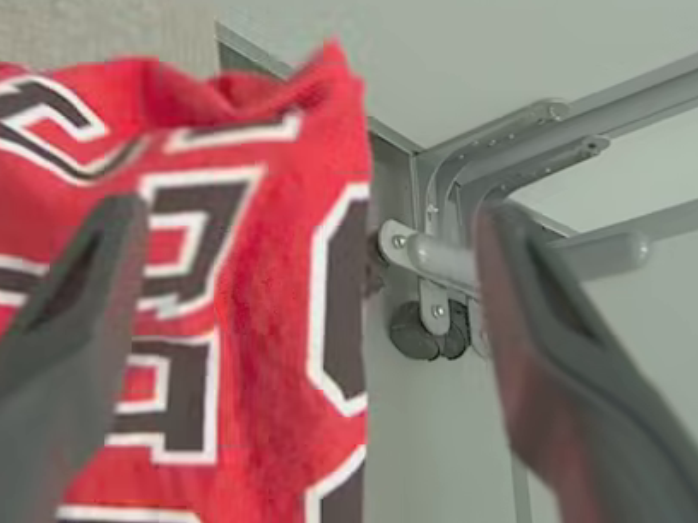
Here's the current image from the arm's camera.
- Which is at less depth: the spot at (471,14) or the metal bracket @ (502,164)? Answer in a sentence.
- Depth-wise, of the spot at (471,14) and the metal bracket @ (502,164), the nearer is the spot at (471,14).
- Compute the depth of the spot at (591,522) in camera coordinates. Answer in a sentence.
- Measured from the camera, the spot at (591,522) is 7.4 cm away.
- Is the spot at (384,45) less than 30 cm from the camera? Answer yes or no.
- no
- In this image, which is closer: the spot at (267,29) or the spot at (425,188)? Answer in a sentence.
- Of the spot at (267,29) and the spot at (425,188), the lower depth value goes to the spot at (267,29).
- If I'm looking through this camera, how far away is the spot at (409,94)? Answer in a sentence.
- The distance between the lens and the spot at (409,94) is 82.0 cm.
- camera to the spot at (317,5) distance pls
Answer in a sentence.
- The distance between the lens and the spot at (317,5) is 70.5 cm.
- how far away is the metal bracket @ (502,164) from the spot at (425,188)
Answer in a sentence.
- Going straight from the spot at (425,188) to the metal bracket @ (502,164) covers 8.4 cm.
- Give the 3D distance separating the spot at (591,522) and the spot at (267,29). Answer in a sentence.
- The straight-line distance between the spot at (591,522) and the spot at (267,29) is 70.9 cm.
